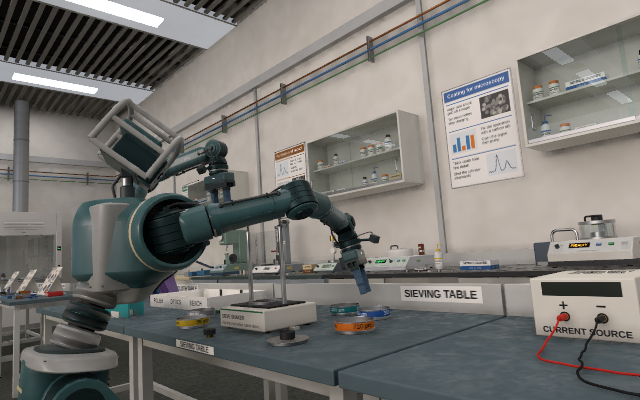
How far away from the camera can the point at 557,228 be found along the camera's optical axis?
9.985ft

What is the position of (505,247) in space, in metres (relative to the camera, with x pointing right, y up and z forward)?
(1.393, -0.357, 3.308)

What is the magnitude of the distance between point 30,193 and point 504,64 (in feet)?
29.552

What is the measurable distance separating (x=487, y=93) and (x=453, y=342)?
291.7 centimetres

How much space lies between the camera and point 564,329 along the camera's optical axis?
93.1 cm

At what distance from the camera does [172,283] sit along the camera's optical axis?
8.557ft

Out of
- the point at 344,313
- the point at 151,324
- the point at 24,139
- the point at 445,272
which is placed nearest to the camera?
the point at 344,313

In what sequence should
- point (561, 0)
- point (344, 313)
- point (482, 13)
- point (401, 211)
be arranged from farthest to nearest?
1. point (401, 211)
2. point (482, 13)
3. point (561, 0)
4. point (344, 313)

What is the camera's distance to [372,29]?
4364mm

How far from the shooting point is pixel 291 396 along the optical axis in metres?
3.085

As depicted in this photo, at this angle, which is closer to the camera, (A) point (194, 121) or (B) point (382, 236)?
(B) point (382, 236)

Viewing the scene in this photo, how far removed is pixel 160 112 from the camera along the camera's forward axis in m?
8.185

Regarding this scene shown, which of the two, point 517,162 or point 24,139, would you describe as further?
point 24,139

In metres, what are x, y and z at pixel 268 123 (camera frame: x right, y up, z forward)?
(-0.657, 0.976, 5.622)

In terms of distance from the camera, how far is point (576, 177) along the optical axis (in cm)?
296.6

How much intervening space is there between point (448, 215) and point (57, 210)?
8.385 m

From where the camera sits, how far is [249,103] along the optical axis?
5.965 m

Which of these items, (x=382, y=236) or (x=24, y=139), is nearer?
(x=382, y=236)

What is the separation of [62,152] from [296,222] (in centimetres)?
668.0

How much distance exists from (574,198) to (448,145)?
1.058 meters

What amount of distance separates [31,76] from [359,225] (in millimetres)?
6487

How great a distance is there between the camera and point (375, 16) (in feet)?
13.935

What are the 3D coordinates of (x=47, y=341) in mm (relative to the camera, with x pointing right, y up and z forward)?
(-1698, -882, 2745)
